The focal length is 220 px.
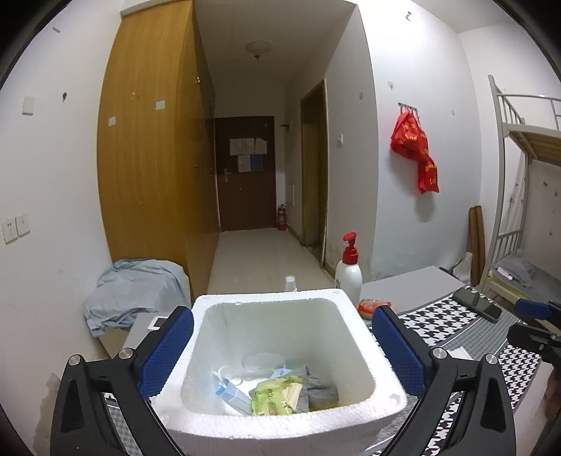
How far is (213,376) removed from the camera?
0.192 metres

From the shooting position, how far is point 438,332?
34.6 cm

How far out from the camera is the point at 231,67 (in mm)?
2153

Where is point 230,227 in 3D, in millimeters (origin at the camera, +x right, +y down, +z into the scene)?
(-950, -296, 3863)

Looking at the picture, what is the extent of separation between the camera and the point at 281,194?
12.674 feet

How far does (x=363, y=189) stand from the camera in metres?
1.476

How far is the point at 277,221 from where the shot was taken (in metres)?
3.905

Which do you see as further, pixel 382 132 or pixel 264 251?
pixel 264 251

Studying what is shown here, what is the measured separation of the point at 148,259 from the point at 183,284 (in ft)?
1.031

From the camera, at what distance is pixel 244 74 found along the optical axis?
96.37 inches

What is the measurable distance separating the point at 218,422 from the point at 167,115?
55.25 inches

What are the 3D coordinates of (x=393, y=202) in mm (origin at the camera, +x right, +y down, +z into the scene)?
(780, -294, 1359)

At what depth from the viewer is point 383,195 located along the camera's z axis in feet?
4.353

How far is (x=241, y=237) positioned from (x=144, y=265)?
7.684 ft

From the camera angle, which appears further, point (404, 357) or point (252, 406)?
point (252, 406)

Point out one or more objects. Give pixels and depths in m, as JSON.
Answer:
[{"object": "green packet", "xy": [277, 396], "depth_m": 0.181}, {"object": "blue-grey cloth", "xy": [137, 291], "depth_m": 0.927}, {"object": "grey cloth", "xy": [321, 389], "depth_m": 0.215}, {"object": "white foam box", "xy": [281, 426], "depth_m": 0.098}]

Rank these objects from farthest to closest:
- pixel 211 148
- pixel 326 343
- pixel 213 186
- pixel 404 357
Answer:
pixel 213 186 → pixel 211 148 → pixel 326 343 → pixel 404 357

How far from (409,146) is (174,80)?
5.108 feet
